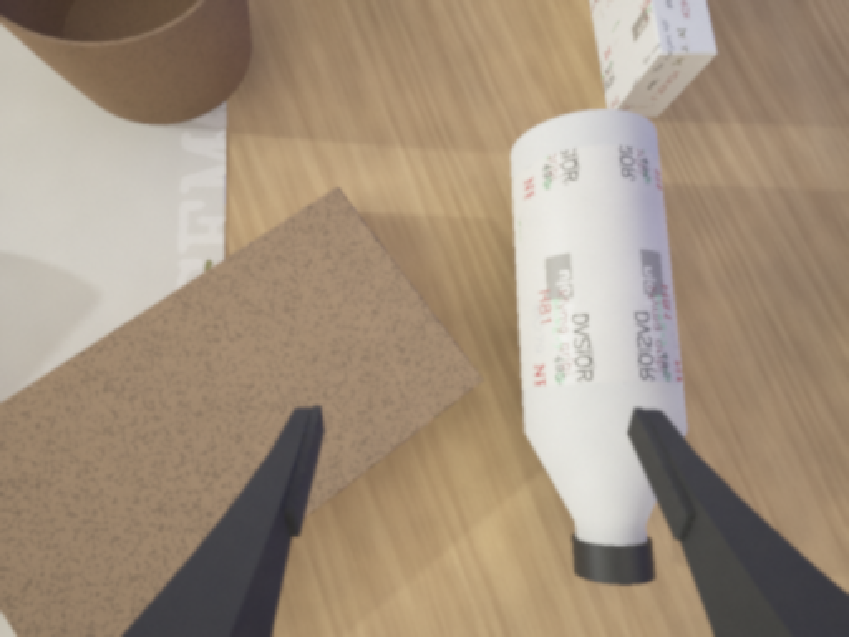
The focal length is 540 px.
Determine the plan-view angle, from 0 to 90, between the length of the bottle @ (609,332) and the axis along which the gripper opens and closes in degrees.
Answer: 89
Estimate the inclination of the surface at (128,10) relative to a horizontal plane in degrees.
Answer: 0
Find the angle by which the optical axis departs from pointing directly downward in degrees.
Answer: 12
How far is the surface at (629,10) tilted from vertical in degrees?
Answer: 0
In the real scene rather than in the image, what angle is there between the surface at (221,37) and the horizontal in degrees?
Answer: 84
